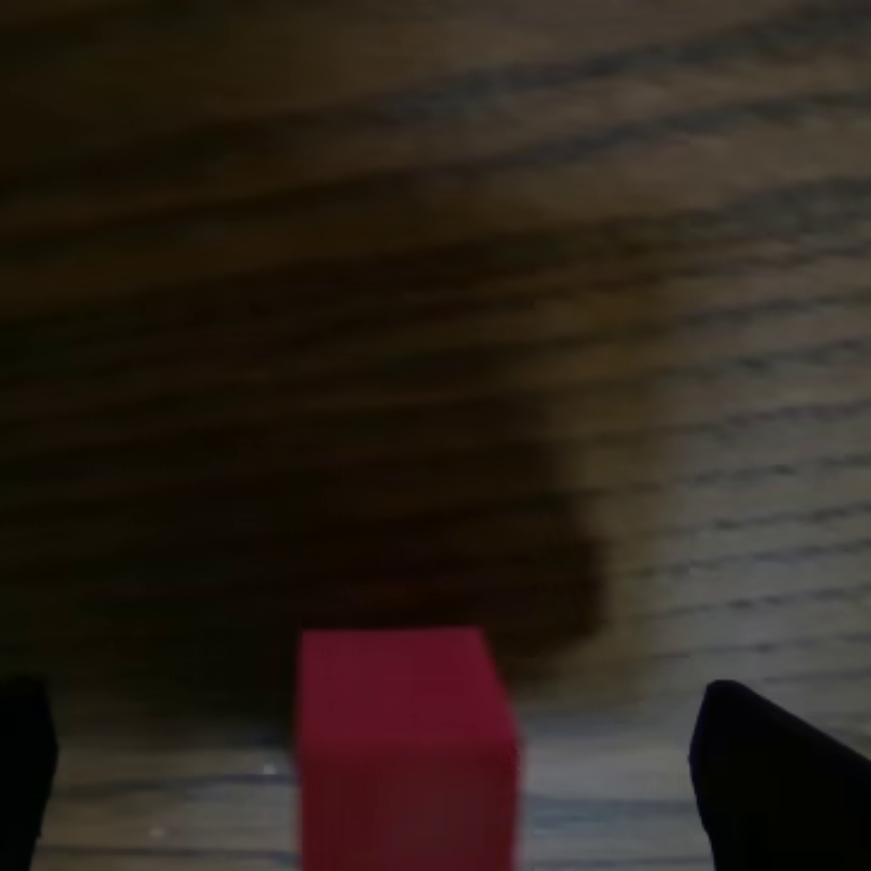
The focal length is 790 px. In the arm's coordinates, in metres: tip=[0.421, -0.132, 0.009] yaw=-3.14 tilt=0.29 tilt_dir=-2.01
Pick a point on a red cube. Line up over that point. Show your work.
Red cube: pixel (410, 751)
Going straight down, the gripper lands at: (364, 727)
Error right in the image ≈ 0.003 m
Error up in the image ≈ 0.009 m, ignoring height (the point only appears below the landing spot because of the viewpoint)
Image right, in the arm's axes = (cos(yaw), sin(yaw)) = (cos(-3.14), sin(-3.14)) = (-1.000, -0.002)
Image up, in the arm's axes = (-sin(yaw), cos(yaw)) = (0.002, -1.000)
Move = error right · image right + error up · image up = 0.003 · (-1.000, -0.002) + 0.009 · (0.002, -1.000) = (-0.003, -0.009) m
Goal = tip + move = (0.421, -0.132) + (-0.003, -0.009) = (0.418, -0.141) m
Length of the move = √((-0.003)² + (-0.009)²) = 0.009 m
Already lined up (within 0.02 m)? 0.009 < 0.02, so yes
